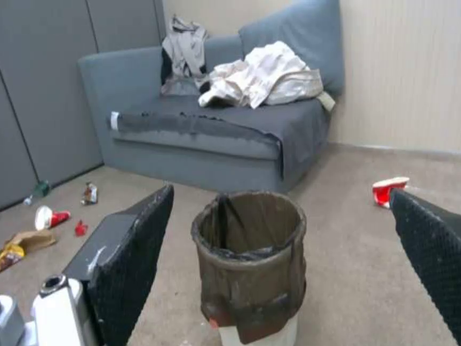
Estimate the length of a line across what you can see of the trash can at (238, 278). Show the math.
Physical size ≈ 22.2 cm
Edge pixels: (200, 278), (304, 278)
Size in pixels = 304 - 200 = 104 px
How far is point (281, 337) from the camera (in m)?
0.583
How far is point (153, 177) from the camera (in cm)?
162.6
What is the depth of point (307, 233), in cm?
102.3
